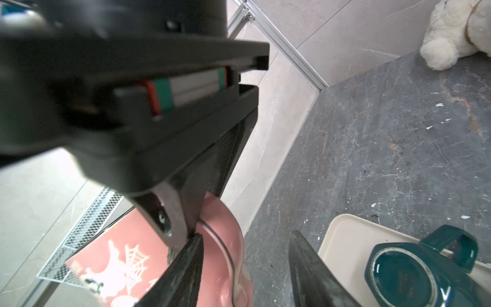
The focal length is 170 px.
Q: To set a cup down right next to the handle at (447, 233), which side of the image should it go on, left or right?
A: right
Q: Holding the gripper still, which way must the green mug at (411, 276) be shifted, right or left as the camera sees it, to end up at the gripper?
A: left
